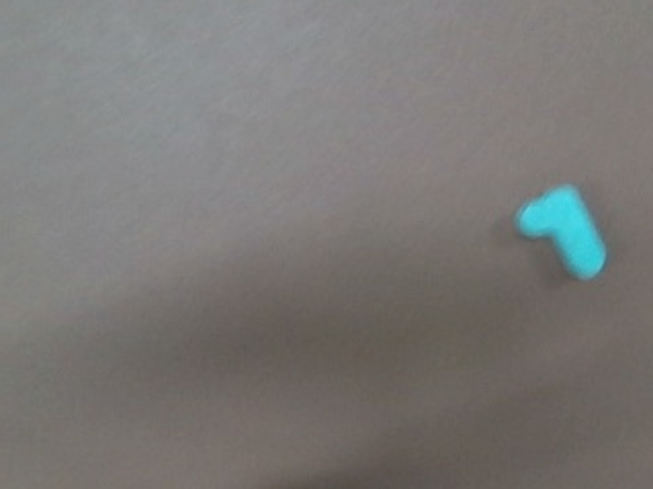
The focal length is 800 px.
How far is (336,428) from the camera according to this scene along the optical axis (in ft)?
0.710

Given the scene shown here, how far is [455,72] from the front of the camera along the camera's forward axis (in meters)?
0.210

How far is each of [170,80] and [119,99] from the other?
0.53 inches

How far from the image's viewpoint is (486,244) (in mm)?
214

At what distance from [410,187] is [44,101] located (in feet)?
0.309

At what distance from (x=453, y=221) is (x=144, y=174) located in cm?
8.1

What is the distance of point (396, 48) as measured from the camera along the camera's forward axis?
20.9cm

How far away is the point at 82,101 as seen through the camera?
0.207m

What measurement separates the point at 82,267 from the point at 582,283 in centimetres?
13.4

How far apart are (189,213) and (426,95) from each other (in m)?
0.069

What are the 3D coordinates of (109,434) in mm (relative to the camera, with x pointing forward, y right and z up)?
(214, -58, -51)

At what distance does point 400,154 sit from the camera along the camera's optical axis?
21.1 centimetres

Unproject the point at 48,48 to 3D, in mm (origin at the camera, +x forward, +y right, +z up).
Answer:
(205, -68, 48)

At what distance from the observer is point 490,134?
0.211 meters

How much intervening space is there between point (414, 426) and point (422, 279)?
42 mm

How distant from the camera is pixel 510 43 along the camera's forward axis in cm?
21.0

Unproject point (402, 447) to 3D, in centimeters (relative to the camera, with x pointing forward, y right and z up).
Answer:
(21.8, 2.1, -5.7)

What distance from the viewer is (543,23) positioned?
8.25 inches
